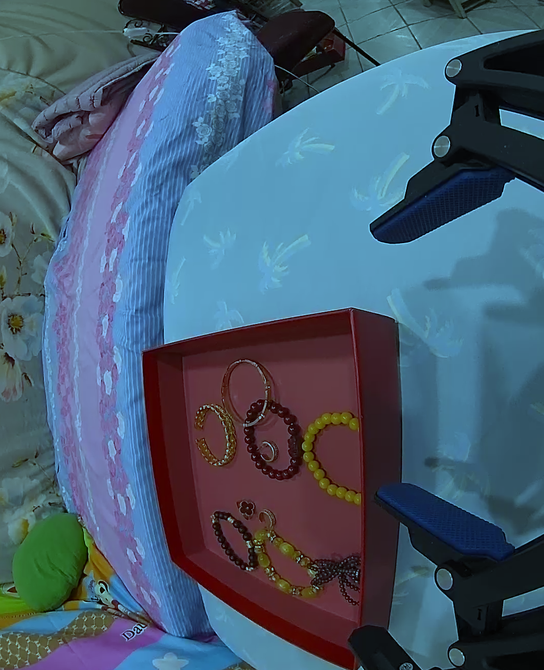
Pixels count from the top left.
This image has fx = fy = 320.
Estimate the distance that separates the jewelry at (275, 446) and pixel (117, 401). 10.9 in.
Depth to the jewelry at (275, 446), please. 9.2 in.
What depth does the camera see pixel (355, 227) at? 7.6 in.
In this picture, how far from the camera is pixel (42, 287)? 35.7 in.
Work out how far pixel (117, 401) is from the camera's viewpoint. 15.8 in.
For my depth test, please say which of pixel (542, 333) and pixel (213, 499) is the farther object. Pixel (213, 499).
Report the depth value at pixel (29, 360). 33.8 in.
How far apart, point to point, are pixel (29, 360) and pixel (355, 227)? 44.1 in.
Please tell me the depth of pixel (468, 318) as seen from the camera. 5.7 in.
